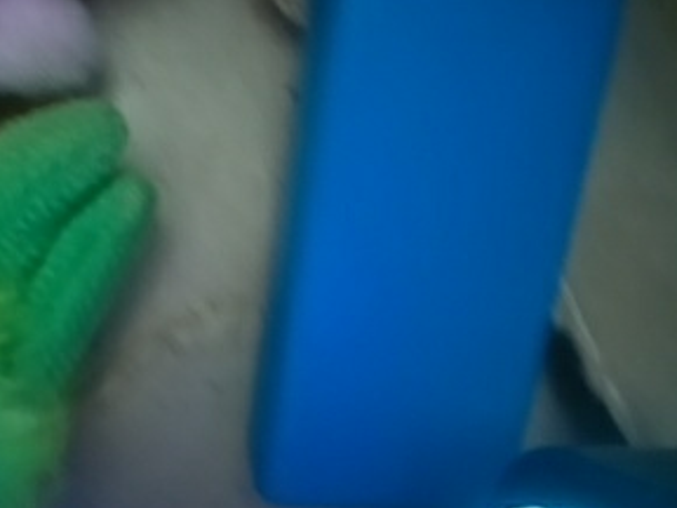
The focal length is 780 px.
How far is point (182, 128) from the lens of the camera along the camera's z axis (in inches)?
3.83

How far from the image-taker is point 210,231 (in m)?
0.099

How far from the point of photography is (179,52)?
0.318 ft

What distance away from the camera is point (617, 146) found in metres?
0.108

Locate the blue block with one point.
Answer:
(443,222)

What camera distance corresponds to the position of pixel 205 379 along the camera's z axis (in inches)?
3.95

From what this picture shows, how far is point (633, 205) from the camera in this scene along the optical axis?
0.356 ft

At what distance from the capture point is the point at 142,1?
0.096 metres

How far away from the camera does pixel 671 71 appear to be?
0.356ft
